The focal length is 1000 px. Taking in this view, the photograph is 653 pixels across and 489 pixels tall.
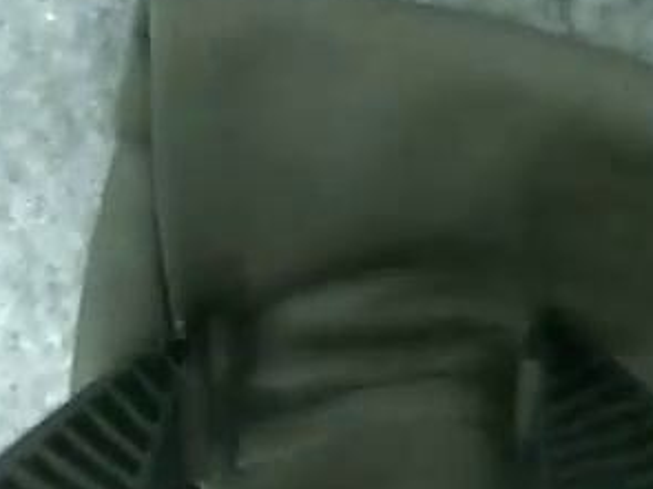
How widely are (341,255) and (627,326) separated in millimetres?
35

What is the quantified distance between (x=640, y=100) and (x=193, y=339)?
0.059 meters

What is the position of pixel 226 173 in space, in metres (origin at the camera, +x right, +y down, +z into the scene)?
(-0.012, -0.008, 0.115)

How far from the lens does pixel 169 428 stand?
4.36 inches

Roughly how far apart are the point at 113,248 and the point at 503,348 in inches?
1.91

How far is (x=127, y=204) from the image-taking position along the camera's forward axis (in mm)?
118

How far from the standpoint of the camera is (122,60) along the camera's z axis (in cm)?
12.1

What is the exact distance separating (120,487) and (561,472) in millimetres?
43

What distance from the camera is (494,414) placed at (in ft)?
0.403

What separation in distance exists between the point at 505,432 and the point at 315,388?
2.3cm

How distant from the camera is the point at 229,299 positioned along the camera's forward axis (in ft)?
0.398

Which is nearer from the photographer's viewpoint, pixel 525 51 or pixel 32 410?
pixel 525 51

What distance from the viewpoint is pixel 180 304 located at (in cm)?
12.2

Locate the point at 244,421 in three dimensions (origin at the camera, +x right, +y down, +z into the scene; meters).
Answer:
(-0.010, 0.022, 0.125)

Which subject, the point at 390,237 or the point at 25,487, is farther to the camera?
the point at 390,237

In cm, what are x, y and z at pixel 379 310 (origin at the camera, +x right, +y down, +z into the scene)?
(0.6, 0.8, 12.1)

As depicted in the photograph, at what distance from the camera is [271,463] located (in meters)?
0.125

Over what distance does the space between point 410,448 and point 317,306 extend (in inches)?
0.81

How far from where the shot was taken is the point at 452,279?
120 mm

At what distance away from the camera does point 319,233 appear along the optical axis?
4.61 inches

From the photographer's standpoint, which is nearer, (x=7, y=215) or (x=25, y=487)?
(x=25, y=487)
